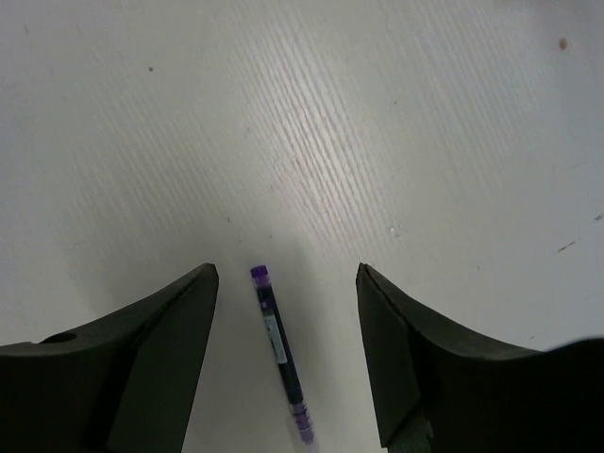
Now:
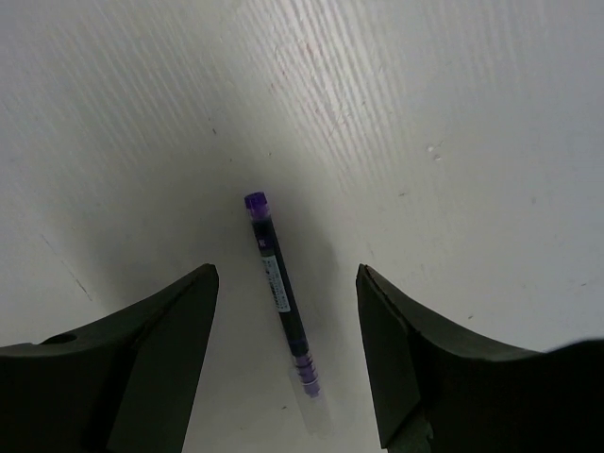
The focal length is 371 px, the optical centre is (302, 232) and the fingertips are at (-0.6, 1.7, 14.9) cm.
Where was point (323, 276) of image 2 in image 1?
[314, 333]
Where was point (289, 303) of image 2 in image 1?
[286, 356]
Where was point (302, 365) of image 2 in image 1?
[298, 413]
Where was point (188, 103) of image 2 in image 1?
[210, 200]
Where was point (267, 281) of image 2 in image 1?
[268, 337]
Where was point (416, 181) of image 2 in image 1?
[383, 254]
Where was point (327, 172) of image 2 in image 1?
[314, 249]
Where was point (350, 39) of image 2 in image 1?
[327, 154]
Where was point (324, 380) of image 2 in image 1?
[318, 430]
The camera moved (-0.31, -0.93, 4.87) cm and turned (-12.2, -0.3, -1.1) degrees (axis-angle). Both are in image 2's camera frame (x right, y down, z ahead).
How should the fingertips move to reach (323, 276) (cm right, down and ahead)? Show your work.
Same point in image 1: (314, 333)
Lens distortion: small
Corrected for the turn = (314, 333) rotated by (12.2, 0.3, 1.1) degrees = (314, 252)
Parallax in y = 252 - 276 = -24 px
Pixels from centre = 252 - 232 = 20 px
Depth = (focal length · move down - pixels from centre · move ahead) / parallax = (371 · (-0.93) - 20 · 4.87) / (-24) = (-345.03 - 97.4) / (-24) = -442.43 / (-24) = 18.4 cm
Right of the camera = (x - centre x) · depth / focal length = (323 - 302) · 18.4 / 371 = 1.0 cm
Down from the camera = (y - centre y) · depth / focal length = (276 - 232) · 18.4 / 371 = 2.2 cm
From the fingertips = (right, down, depth) - fingertips = (1.0, 2.2, 18.4) - (-0.6, 1.7, 14.9) = (1.6, 0.5, 3.5) cm
Between the fingers? no
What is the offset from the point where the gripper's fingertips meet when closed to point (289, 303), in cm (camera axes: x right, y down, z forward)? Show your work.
Same point in image 1: (286, 356)
Lens distortion: small
Corrected for the turn = (286, 356) rotated by (12.2, 0.3, 1.1) degrees = (287, 273)
Parallax in y = 273 - 303 = -30 px
Pixels from centre = 273 - 232 = 41 px
Depth = (focal length · move down - pixels from centre · move ahead) / parallax = (371 · (-0.93) - 41 · 4.87) / (-30) = (-345.03 - 199.67) / (-30) = -544.7 / (-30) = 18.2 cm
Right of the camera = (x - centre x) · depth / focal length = (289 - 302) · 18.2 / 371 = -0.6 cm
Down from the camera = (y - centre y) · depth / focal length = (303 - 232) · 18.2 / 371 = 3.5 cm
From the fingertips = (right, down, depth) - fingertips = (-0.6, 3.5, 18.2) - (-0.6, 1.7, 14.9) = (0.0, 1.8, 3.3) cm
Between the fingers? no
